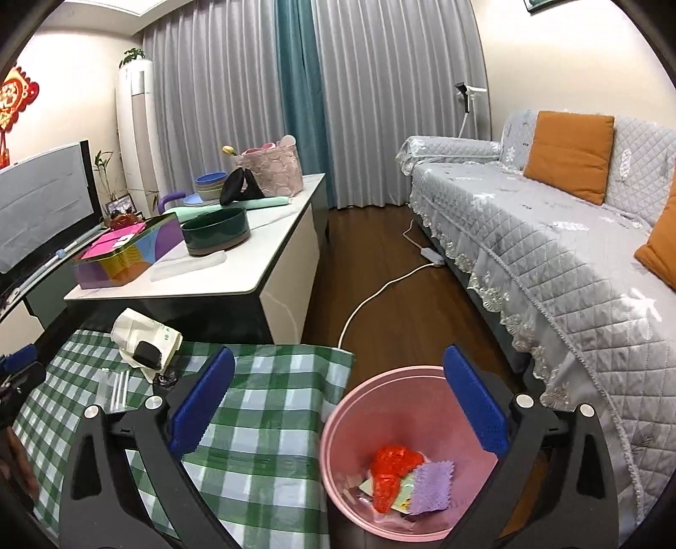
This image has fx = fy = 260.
Prompt: Which of the two, the pink trash bin at (405,408) or pixel (458,293), is further from the camera?
Response: Pixel (458,293)

Prompt: What depth does the camera see the grey sofa at (549,237) at?
Response: 38.8cm

Prompt: How much distance separates the camera from pixel (237,447)?
Response: 22.8cm

Prompt: Pixel (352,280) and pixel (456,195): which of them is farther from the lens?
Response: Pixel (352,280)

Prompt: camera distance: pixel (355,142) less than pixel (530,357)?
Response: No

Prompt: Distance of pixel (305,186) from the lens?
Response: 101.2cm

